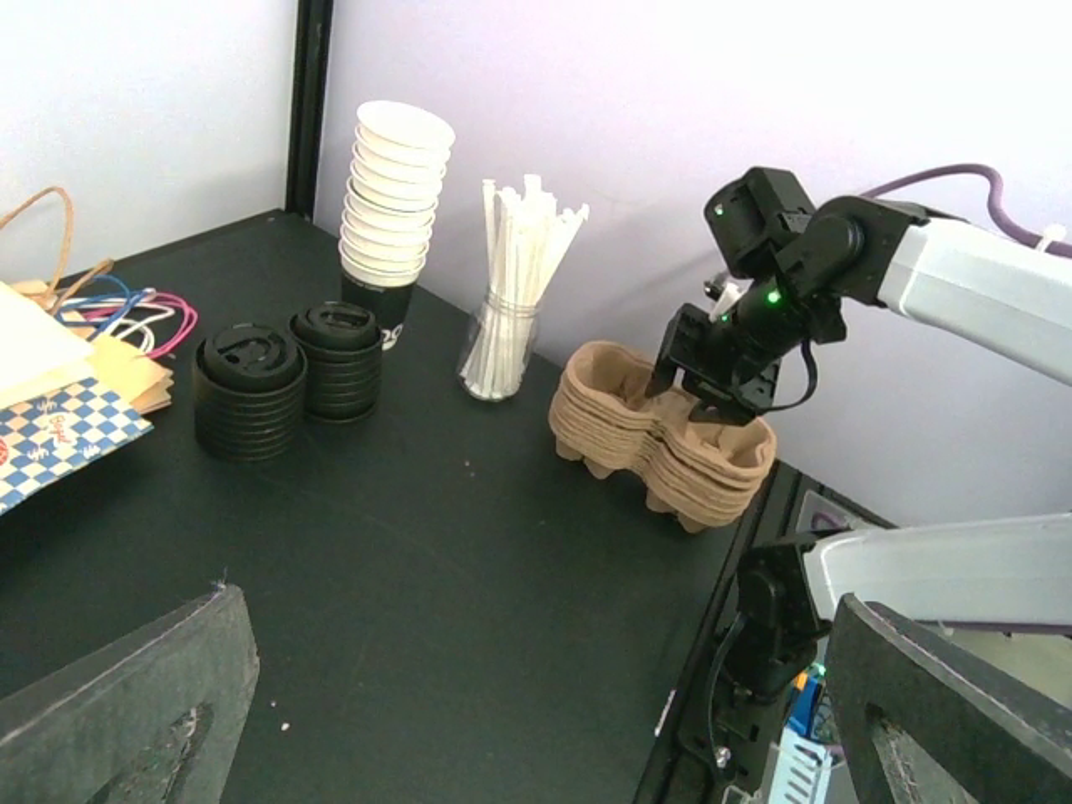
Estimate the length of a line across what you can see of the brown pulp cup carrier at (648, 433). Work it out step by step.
Actual size ≈ 20.6 cm
Edge pixels: (560, 386), (756, 492)
Size in the image = √((756 - 560)² + (492 - 386)²) = 223 px
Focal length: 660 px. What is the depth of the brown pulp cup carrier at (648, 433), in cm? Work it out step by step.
Depth = focal length · actual size / size in the image = 660 · 20.6 / 223 = 61.0 cm
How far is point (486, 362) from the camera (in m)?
0.695
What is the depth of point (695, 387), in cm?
55.3
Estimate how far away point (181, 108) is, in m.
0.712
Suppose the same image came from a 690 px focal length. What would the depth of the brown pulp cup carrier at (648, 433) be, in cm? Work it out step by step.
Depth = focal length · actual size / size in the image = 690 · 20.6 / 223 = 63.7 cm
